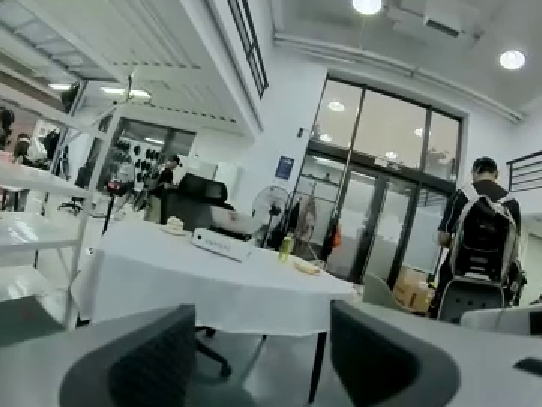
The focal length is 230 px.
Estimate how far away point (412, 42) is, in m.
3.80
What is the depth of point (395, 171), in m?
4.38
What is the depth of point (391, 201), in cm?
440.3
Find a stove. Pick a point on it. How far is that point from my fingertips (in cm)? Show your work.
Where the fingertips would meet: pixel (280, 304), depth ~ 11.0 cm
Stove: pixel (221, 244), depth ~ 101.6 cm
Forward = object depth - fingertip depth = 101.6 - 11.0 = 90.6 cm
Right of the fingertips ~ -20.6 cm
Down from the fingertips ~ 14.9 cm
Distance = sqrt(forward**2 + right**2 + down**2) = sqrt(90.6**2 + (-20.6)**2 + 14.9**2) = 94.1 cm
